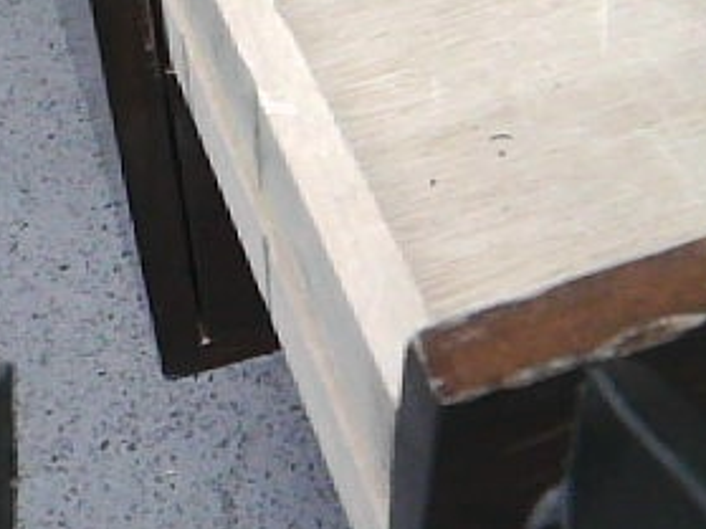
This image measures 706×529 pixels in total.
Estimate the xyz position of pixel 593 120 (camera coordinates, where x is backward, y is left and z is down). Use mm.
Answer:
(-250, -48, -29)

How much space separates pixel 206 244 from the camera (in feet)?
1.01

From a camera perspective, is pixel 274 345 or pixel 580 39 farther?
pixel 274 345

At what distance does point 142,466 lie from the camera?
33.7 cm

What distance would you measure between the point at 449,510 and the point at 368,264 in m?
0.03

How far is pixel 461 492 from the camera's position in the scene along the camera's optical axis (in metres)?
0.15

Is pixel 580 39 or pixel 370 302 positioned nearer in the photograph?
pixel 370 302

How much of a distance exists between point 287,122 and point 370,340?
3.8cm

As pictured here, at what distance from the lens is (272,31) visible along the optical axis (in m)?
0.19

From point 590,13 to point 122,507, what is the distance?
172 mm

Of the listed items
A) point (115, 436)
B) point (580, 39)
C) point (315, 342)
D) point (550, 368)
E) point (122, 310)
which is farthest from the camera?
point (122, 310)

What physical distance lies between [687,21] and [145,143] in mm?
121

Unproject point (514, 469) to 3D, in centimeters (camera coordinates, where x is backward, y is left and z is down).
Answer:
(-15.3, -1.9, 2.4)

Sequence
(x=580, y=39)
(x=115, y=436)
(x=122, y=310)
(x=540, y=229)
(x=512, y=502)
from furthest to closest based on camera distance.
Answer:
(x=122, y=310) > (x=115, y=436) > (x=580, y=39) > (x=540, y=229) > (x=512, y=502)

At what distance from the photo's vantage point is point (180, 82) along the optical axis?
0.26 meters

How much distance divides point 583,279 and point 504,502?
0.03 m

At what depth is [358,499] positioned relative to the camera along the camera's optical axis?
0.20 meters

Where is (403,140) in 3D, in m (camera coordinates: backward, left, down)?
(-0.247, -0.010, -0.025)

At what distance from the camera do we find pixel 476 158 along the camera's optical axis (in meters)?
0.24

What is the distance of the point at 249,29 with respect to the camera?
19.0cm

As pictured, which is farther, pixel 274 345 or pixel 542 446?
pixel 274 345

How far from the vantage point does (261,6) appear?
192 millimetres

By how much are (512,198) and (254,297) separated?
0.11 m
